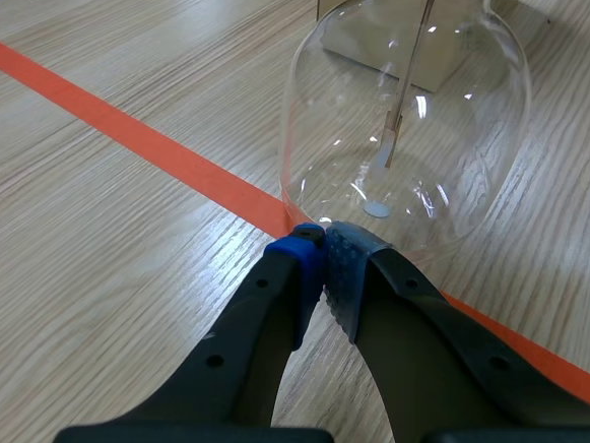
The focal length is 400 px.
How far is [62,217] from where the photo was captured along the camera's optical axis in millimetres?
192

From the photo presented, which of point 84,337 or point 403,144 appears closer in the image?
point 84,337

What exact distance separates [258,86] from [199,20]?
101 millimetres

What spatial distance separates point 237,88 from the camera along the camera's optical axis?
259 mm

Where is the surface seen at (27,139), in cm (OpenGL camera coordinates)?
(-15.3, 4.7, -22.6)

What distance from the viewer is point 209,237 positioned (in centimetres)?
18.7

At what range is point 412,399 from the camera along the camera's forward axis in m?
0.08

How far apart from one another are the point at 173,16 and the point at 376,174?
0.728 feet

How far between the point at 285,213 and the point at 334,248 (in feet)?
0.27

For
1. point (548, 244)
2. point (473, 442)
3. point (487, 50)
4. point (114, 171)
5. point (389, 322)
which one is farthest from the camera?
point (487, 50)

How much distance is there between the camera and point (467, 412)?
0.07m

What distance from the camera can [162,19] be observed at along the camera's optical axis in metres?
0.31

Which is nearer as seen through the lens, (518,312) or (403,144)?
(518,312)

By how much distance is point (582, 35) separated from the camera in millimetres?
311

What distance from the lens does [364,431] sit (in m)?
0.14

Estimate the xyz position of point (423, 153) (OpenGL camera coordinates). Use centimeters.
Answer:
(7.2, 3.8, -22.4)

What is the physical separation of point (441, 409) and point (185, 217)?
0.15 metres

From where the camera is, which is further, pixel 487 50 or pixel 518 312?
pixel 487 50

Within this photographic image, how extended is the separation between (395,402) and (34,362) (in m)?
0.14

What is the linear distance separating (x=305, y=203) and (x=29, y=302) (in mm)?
129

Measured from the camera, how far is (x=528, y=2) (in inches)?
13.55

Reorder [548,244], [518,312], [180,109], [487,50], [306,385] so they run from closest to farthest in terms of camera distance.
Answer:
[306,385], [518,312], [548,244], [180,109], [487,50]

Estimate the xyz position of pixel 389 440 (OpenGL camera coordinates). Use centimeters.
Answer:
(3.3, -7.6, -13.6)
